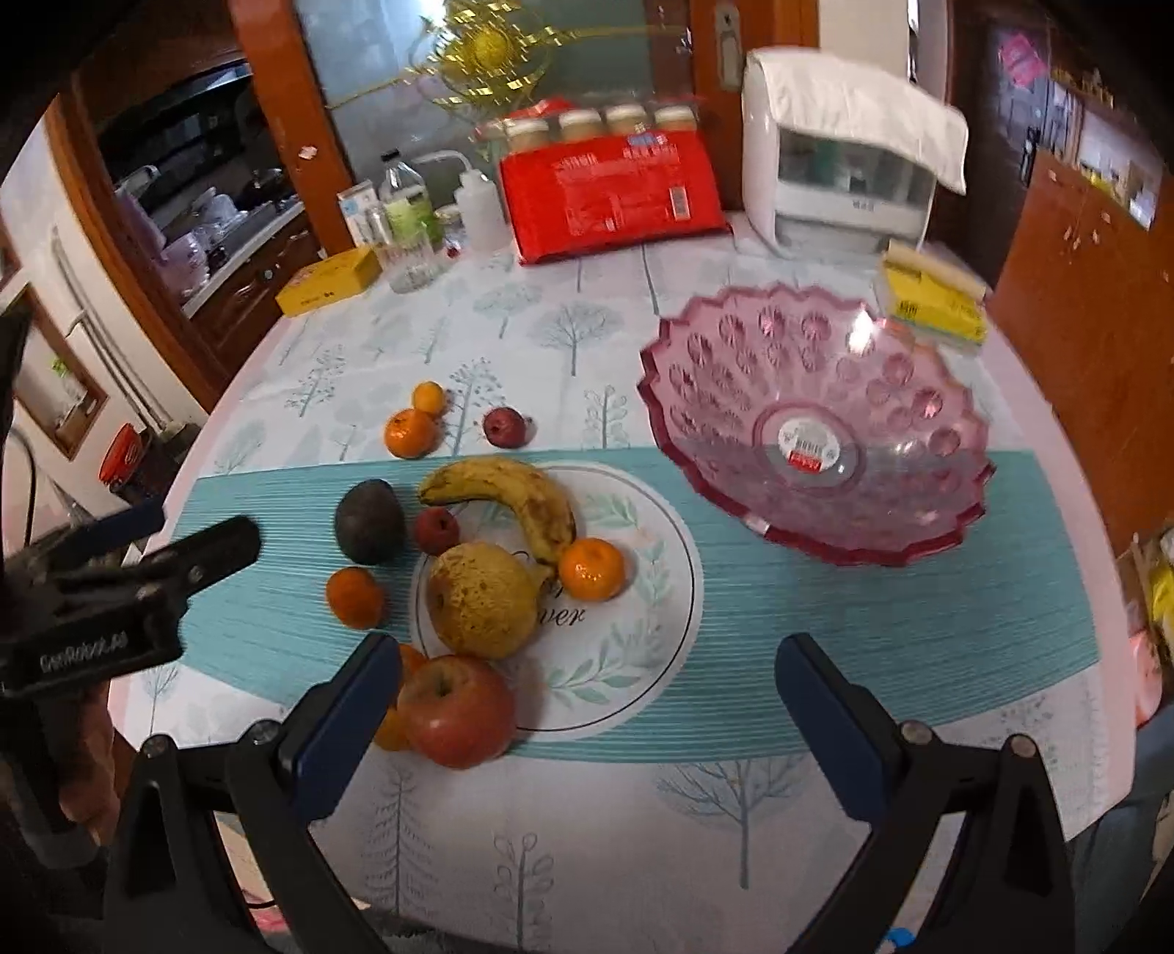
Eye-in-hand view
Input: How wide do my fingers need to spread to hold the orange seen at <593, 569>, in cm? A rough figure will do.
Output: 5 cm.
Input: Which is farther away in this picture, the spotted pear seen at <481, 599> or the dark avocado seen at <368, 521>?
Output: The dark avocado.
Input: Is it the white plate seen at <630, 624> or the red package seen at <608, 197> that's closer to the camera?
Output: The white plate.
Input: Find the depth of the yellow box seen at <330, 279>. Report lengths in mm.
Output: 562 mm.
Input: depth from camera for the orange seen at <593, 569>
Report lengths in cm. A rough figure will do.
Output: 27 cm.
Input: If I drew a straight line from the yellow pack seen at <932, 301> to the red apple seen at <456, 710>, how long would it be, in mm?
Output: 582 mm.
